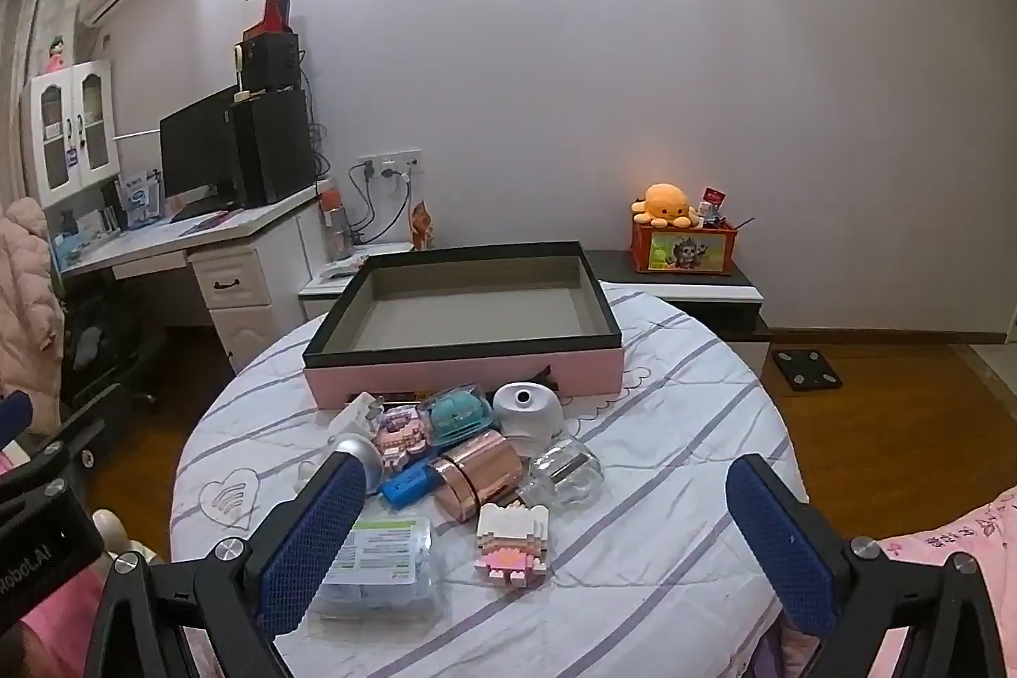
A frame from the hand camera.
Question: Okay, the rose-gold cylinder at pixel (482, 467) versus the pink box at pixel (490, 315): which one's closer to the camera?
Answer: the rose-gold cylinder

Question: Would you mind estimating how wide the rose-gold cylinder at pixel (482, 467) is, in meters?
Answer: approximately 0.042 meters

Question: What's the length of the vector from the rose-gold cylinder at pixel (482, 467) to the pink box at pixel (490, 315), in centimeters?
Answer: approximately 25.7 centimeters

